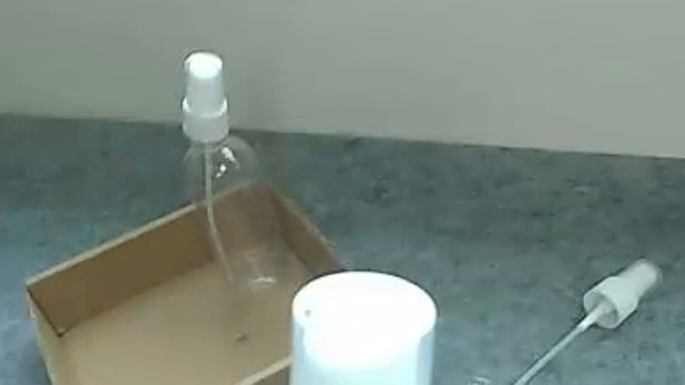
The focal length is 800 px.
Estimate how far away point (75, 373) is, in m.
0.45
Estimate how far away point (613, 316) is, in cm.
40.5
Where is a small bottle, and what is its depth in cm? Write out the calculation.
Pixel: (228, 187)
Edges: (187, 187), (256, 161)
Apparent size = √((256 - 187)² + (187 - 161)²) = 74 px
Real size ≈ 3.9 cm
Distance from the camera = focal length · real size / apparent size = 800 · 3.9 / 74 = 42.2 cm
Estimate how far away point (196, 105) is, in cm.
38.8
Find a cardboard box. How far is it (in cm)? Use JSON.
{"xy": [164, 359], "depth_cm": 44.6}
